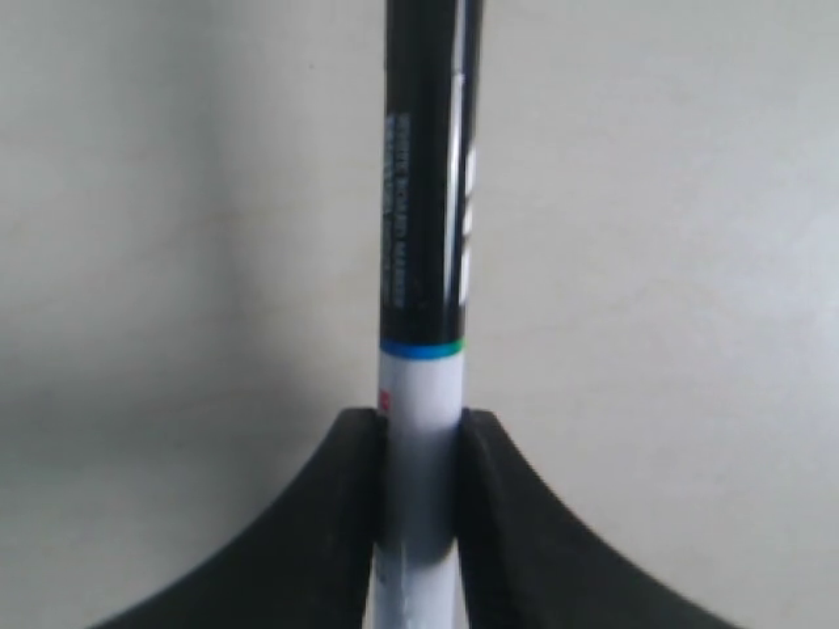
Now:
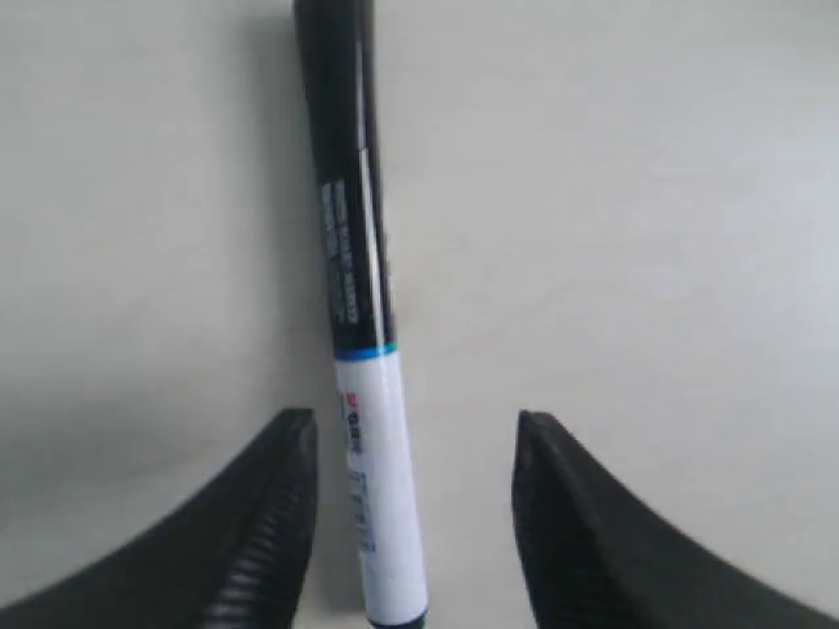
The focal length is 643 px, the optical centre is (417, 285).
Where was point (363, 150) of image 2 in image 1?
[459, 74]
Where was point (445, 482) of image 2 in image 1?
hidden
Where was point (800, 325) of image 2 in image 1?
out of view
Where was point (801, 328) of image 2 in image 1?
out of view
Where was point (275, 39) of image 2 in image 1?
out of view
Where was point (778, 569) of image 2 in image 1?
out of view
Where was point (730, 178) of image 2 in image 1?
out of view
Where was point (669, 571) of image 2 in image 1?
on the gripper
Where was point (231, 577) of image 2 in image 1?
on the gripper
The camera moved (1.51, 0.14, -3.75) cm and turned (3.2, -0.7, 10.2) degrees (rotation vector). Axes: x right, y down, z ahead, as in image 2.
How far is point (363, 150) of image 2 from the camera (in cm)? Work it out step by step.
Same point in image 1: (459, 74)
Lens distortion: small
Without the rotation = (459, 74) rotated by (-3.2, 0.7, -10.2) degrees = (432, 108)
Disparity in x = 432 - 363 = 69 px
Pixels from centre = 432 - 417 = 15 px
Depth = (focal length * move right - pixels from centre * move ahead) / disparity = (643 * 1.51 - 15 * (-3.75)) / 69 = (970.93 - (-56.25)) / 69 = 1027.18 / 69 = 14.9 cm
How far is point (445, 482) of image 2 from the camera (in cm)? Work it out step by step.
Same point in image 1: hidden, so can't triangulate
Depth: about 17.0 cm
